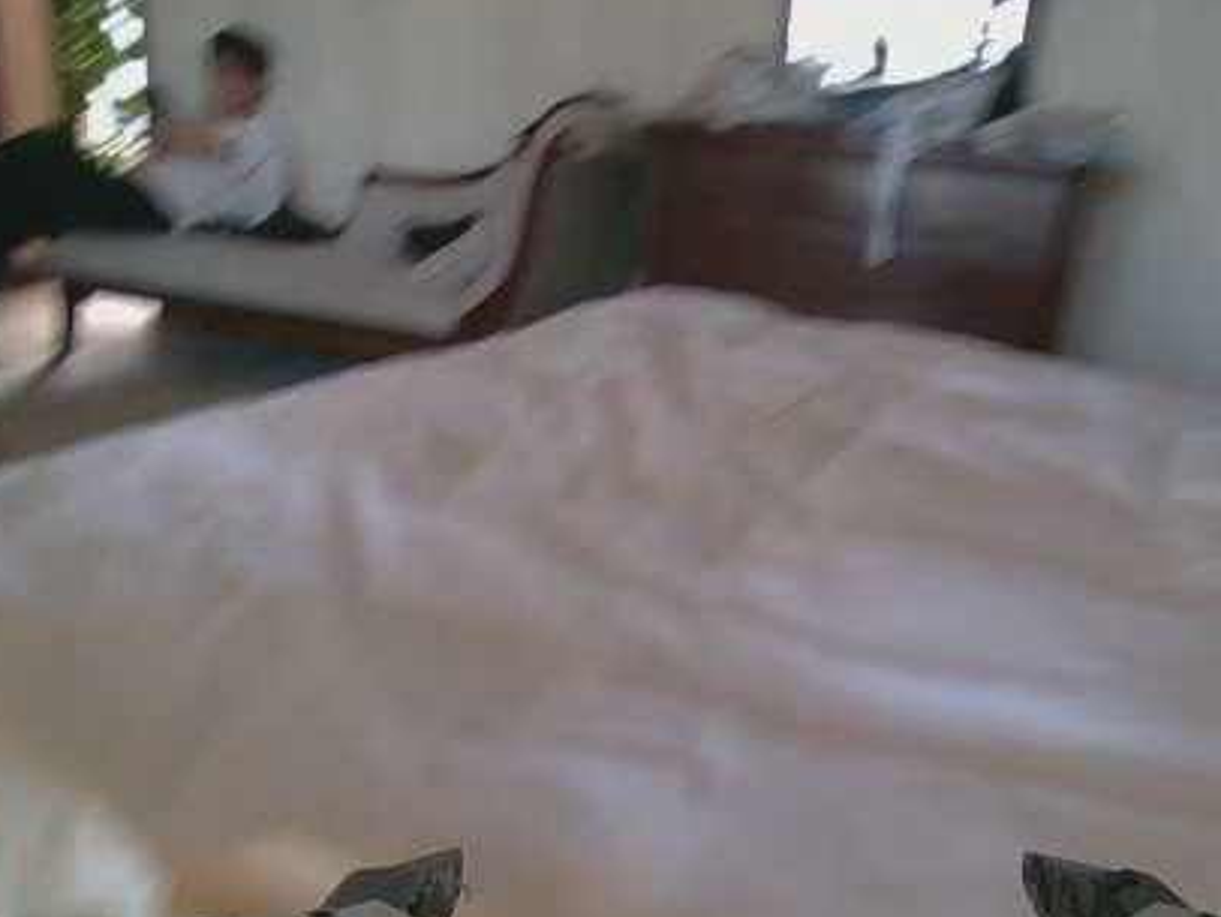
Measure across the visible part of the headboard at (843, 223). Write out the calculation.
True size ≈ 114.1 cm
Opposite edges: (650, 193), (1074, 261)
Apparent size = sqrt((1074 - 650)^2 + (261 - 193)^2) = 429 px
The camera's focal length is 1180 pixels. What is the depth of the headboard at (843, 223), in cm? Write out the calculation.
Distance from the camera = focal length * true size / apparent size = 1180 * 114.1 / 429 = 313.8 cm
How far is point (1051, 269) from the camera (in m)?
2.947
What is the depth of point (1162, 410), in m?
1.404
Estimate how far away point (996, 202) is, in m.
2.938
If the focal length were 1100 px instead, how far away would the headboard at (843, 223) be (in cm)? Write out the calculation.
Distance from the camera = focal length * true size / apparent size = 1100 * 114.1 / 429 = 292.6 cm
